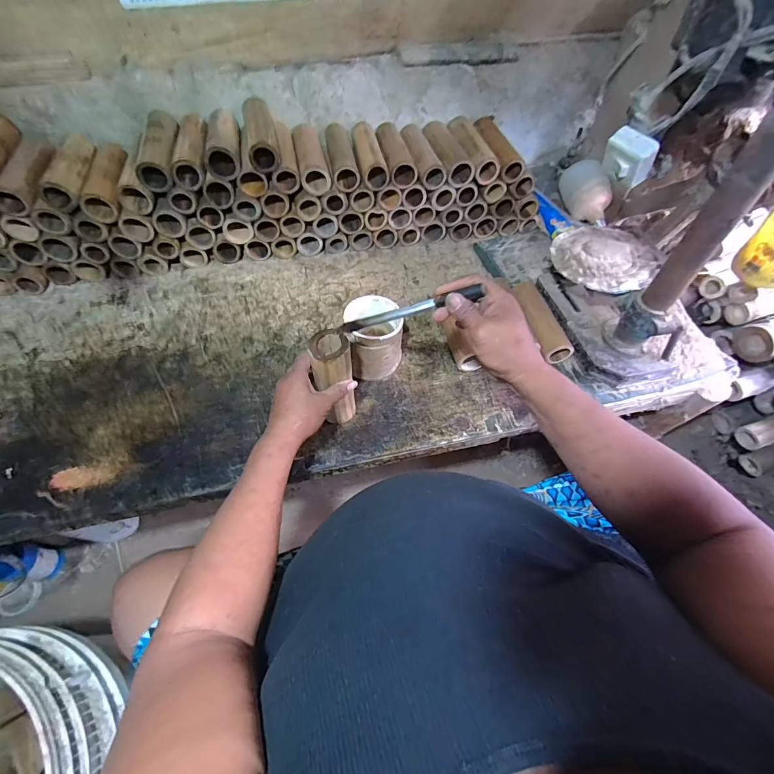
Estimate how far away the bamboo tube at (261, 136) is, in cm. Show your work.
Endpoints: (253, 97), (267, 175)
True span ≈ 15.0 cm
Span in the image = √((267 − 253)² + (175 − 97)²) = 79 px
Focal length ≈ 380 px
Depth = focal length × true span / span in the image = 380 × 15.0 / 79 = 72.2 cm
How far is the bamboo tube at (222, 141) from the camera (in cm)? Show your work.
Endpoints: (222, 109), (222, 180)
True span ≈ 13.3 cm
Span in the image = 180 − 109 = 71 px
Depth = focal length × true span / span in the image = 380 × 13.3 / 71 = 71.2 cm
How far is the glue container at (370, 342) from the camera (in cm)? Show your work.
Endpoints: (373, 294), (373, 381)
True span ≈ 15.2 cm
Span in the image = 381 − 294 = 87 px
Depth = focal length × true span / span in the image = 380 × 15.2 / 87 = 66.4 cm
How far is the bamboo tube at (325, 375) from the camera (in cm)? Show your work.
Endpoints: (327, 328), (338, 424)
True span ≈ 14.7 cm
Span in the image = √((338 − 327)² + (424 − 328)²) = 97 px
Depth = focal length × true span / span in the image = 380 × 14.7 / 97 = 57.6 cm
